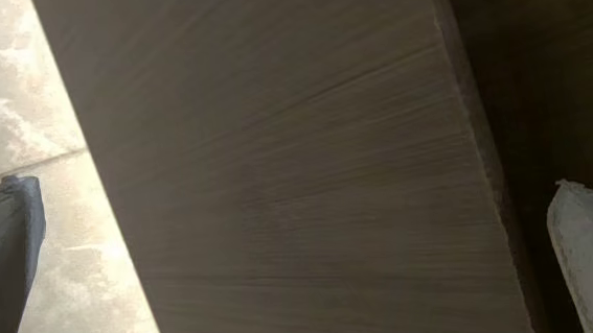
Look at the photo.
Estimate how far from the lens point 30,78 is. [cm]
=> 53.3
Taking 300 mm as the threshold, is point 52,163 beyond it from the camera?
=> Yes
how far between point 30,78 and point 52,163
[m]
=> 0.069
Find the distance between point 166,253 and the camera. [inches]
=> 12.0
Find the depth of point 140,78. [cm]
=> 27.4
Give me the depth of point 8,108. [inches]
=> 20.5
